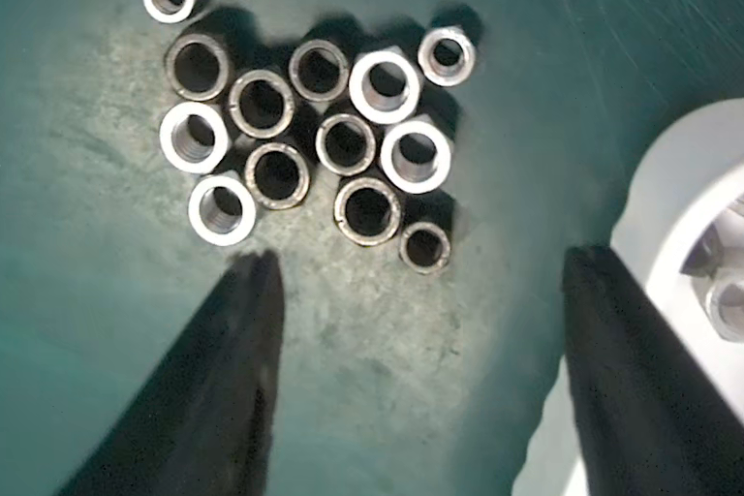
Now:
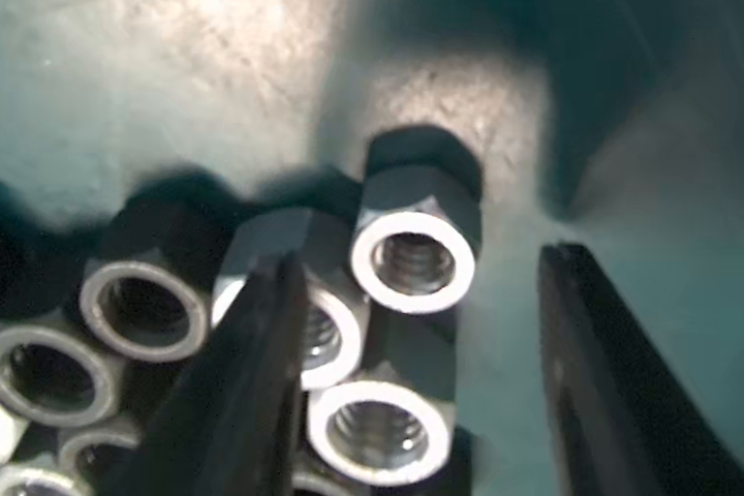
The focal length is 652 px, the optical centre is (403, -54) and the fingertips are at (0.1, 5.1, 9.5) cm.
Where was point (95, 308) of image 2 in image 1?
[298, 61]
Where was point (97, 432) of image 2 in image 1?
[275, 143]
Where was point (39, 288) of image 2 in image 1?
[262, 63]
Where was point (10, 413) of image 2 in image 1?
[228, 130]
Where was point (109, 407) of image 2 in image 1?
[286, 125]
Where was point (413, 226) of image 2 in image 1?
[450, 36]
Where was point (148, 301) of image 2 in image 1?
[320, 65]
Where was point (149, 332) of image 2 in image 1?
[316, 83]
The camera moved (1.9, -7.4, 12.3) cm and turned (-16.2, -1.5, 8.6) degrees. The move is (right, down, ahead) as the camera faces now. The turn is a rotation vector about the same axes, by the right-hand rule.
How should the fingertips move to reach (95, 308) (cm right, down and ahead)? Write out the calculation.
Same point in image 1: (298, 61)
Lens distortion: small
Without the rotation = (298, 61) rotated by (16.2, 1.5, -8.6) degrees = (321, -111)
Shift in y = -111 - 308 = -419 px
Pixels from centre = -111 - (-54) = -57 px
Depth = (focal length * move down - pixels from centre * move ahead) / shift = (652 * (-7.4) - (-57) * 12.3) / (-419) = (-4824.8 - (-701.1)) / (-419) = -4123.7 / (-419) = 9.8 cm
Right of the camera: about -4.7 cm
Down from the camera: about 5.1 cm
Offset = (right, down, depth) - fingertips = (-4.7, 5.1, 9.8) - (0.1, 5.1, 9.5) = (-4.8, 0.0, 0.3) cm
Between the fingers? maybe
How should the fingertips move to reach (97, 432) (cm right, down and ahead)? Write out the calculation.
Same point in image 1: (275, 143)
Lens distortion: small
Without the rotation = (275, 143) rotated by (16.2, 1.5, -8.6) degrees = (314, -32)
Shift in y = -32 - 432 = -464 px
Pixels from centre = -32 - (-54) = 22 px
Depth = (focal length * move down - pixels from centre * move ahead) / shift = (652 * (-7.4) - 22 * 12.3) / (-464) = (-4824.8 - 270.6) / (-464) = -5095.4 / (-464) = 11.0 cm
Right of the camera: about -5.2 cm
Down from the camera: about 7.7 cm
Offset = (right, down, depth) - fingertips = (-5.2, 7.7, 11.0) - (0.1, 5.1, 9.5) = (-5.3, 2.6, 1.5) cm
Between the fingers? no
